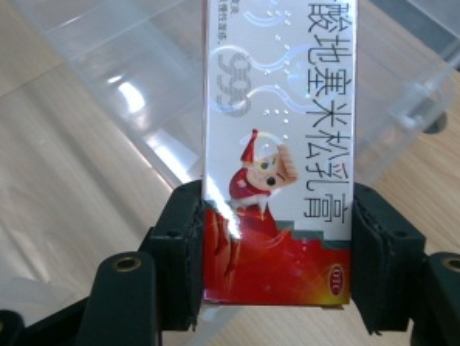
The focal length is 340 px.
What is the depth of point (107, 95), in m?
0.35
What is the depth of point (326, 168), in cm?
8.9
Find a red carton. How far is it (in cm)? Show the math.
Location: (281, 41)
Opposite edges: (207, 150), (352, 152)
Apparent size = √((352 − 207)² + (152 − 150)²) = 145 px
Physical size ≈ 3.9 cm
Depth = focal length × physical size ÷ apparent size = 340 × 3.9 ÷ 145 = 9.1 cm
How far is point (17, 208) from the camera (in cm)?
30.3
